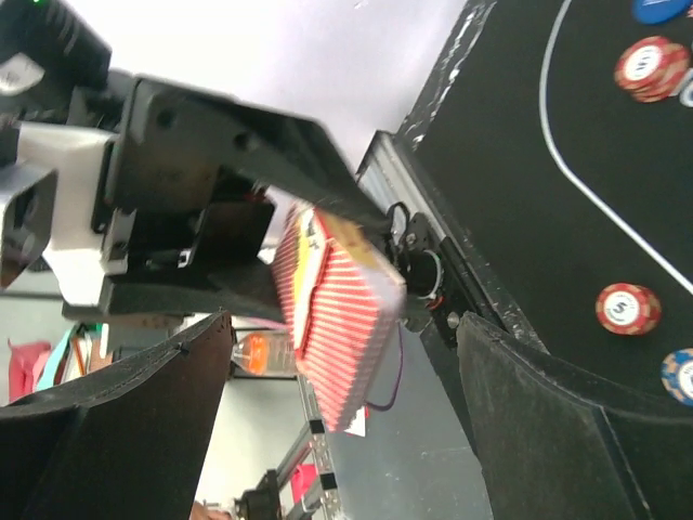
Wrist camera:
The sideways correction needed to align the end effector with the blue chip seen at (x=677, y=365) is 232 millimetres right.
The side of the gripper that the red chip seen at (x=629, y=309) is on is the right.
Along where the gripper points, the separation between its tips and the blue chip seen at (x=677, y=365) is 55 millimetres.
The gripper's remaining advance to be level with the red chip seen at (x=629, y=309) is 103 millimetres.
